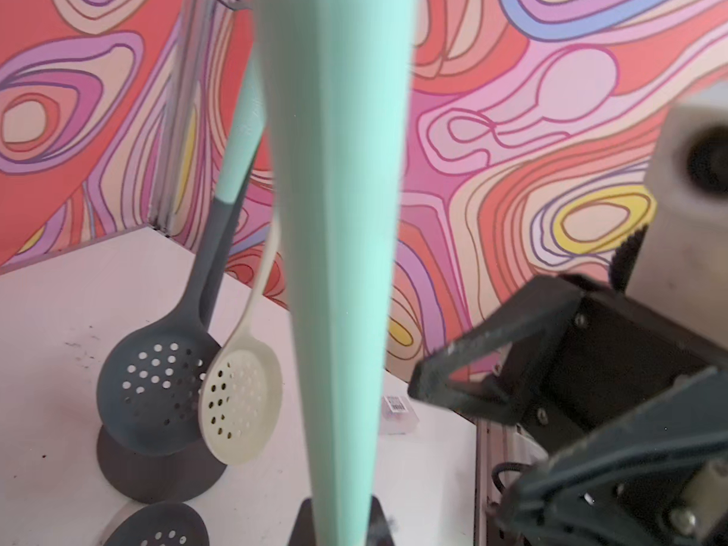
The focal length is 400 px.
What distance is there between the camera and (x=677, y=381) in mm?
142

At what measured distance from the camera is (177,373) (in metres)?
0.332

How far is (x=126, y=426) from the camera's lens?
1.021 feet

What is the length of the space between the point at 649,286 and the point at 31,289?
66.8 centimetres

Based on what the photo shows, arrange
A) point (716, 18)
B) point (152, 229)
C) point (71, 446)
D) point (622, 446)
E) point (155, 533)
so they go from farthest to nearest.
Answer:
point (152, 229)
point (716, 18)
point (71, 446)
point (155, 533)
point (622, 446)

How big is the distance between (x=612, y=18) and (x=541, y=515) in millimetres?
621

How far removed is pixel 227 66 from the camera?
2.333 ft

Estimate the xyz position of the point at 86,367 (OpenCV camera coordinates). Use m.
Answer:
(-0.340, 0.108, 0.454)

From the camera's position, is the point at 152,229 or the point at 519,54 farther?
the point at 152,229

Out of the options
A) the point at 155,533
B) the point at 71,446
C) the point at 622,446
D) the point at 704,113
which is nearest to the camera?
the point at 622,446

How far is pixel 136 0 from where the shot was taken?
1.919 ft

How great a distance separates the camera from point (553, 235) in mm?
638

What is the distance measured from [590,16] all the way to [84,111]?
0.712m

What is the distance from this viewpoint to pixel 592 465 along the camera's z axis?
10.8 cm

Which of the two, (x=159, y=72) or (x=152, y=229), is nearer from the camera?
(x=159, y=72)

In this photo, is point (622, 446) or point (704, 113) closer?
point (622, 446)

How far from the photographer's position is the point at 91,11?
53.2cm

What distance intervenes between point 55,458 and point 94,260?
0.351m

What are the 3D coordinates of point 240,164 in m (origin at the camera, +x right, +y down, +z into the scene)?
(-0.084, -0.068, 0.265)

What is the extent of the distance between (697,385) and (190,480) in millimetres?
428

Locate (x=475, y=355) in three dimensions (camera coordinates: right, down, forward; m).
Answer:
(0.041, 0.029, 0.152)

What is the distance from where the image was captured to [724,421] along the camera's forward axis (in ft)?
0.375
